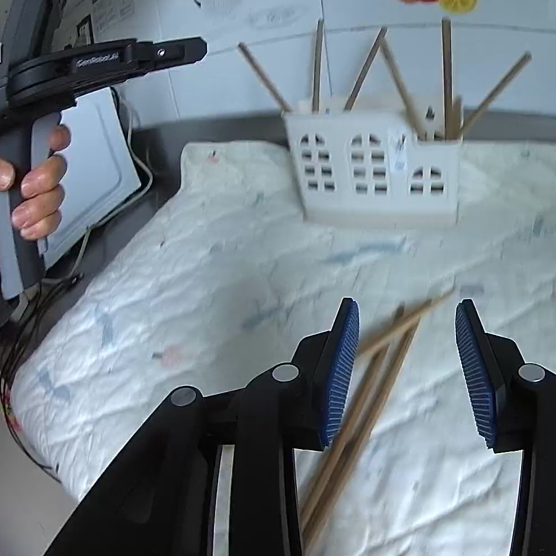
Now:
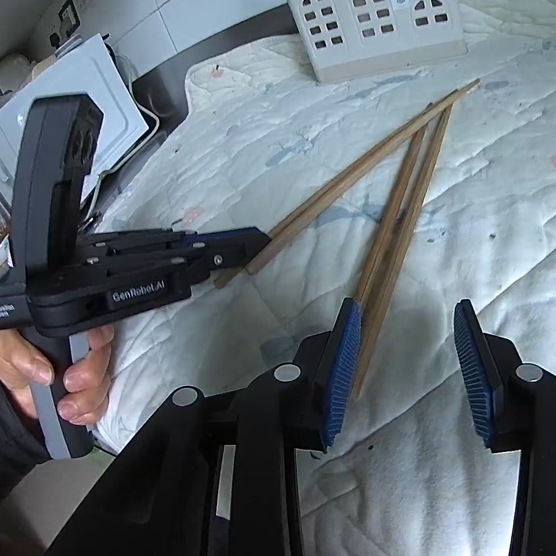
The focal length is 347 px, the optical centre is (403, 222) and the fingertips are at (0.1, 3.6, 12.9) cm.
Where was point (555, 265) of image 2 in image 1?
[457, 518]
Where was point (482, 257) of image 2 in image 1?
[403, 501]
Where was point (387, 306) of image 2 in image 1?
[329, 516]
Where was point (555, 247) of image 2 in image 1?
[462, 502]
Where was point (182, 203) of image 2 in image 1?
[162, 333]
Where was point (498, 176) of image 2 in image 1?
[439, 423]
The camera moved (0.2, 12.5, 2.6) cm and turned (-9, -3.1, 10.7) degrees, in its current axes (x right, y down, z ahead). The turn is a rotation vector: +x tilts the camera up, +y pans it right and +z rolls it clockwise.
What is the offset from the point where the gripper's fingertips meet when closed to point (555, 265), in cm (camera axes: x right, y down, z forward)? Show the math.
Match in image 1: (457, 518)
Lens distortion: too large to triangulate
Depth ≈ 14.9 cm
Right of the camera ≈ 7.0 cm
Down from the camera ≈ 2.0 cm
Offset = (right, down, depth) − fingertips = (7.0, 2.0, 14.9) − (0.1, 3.6, 12.9) = (6.9, -1.6, 2.0) cm
Between the fingers? no
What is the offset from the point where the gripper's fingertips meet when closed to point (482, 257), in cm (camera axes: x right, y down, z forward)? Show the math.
Match in image 1: (403, 501)
Lens distortion: too large to triangulate
Depth ≈ 16.2 cm
Right of the camera = (x − centre x) × depth / focal length = (482 − 403) × 16.2 / 347 = 3.7 cm
Down from the camera = (y − centre y) × depth / focal length = (257 − 222) × 16.2 / 347 = 1.6 cm
Offset = (right, down, depth) − fingertips = (3.7, 1.6, 16.2) − (0.1, 3.6, 12.9) = (3.6, -2.0, 3.3) cm
Between the fingers? no
